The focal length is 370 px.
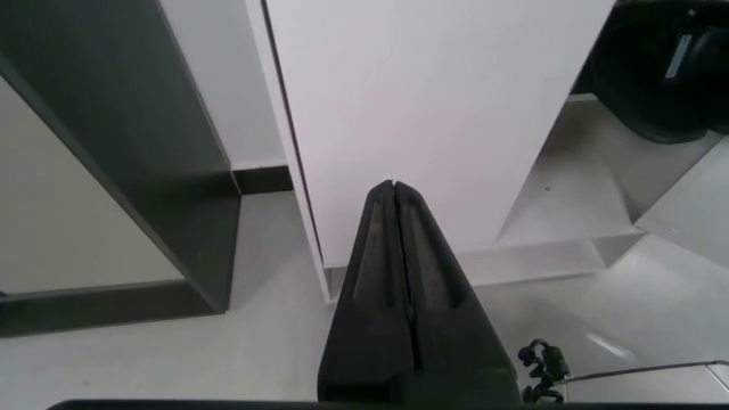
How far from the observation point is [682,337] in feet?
1.74

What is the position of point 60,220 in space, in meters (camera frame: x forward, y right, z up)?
(0.339, -0.279, -0.009)

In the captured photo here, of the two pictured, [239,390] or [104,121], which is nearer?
[104,121]

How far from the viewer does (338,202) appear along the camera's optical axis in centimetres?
36.5

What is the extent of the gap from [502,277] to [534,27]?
0.39m

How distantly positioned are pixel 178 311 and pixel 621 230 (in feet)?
2.02

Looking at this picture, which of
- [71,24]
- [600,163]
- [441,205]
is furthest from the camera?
[600,163]

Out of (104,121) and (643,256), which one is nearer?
(104,121)

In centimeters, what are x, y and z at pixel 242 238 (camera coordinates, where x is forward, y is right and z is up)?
(63.3, -20.7, -4.8)

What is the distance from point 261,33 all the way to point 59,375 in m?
0.56

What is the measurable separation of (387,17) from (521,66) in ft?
0.35

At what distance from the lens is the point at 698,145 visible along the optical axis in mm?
388

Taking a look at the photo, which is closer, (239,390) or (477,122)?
(477,122)

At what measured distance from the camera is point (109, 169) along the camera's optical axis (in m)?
0.31

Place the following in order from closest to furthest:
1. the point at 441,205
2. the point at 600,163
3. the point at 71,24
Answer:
the point at 71,24, the point at 441,205, the point at 600,163

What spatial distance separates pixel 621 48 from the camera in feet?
1.23

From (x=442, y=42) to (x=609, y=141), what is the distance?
1.336ft

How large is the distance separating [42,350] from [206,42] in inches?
19.19

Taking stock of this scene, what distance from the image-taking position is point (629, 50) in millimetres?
375

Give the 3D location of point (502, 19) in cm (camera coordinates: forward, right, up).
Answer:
(23.9, 9.1, 12.4)

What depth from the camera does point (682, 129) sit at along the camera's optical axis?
35.0 centimetres

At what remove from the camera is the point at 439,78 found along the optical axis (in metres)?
0.27

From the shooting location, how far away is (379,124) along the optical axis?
295 mm
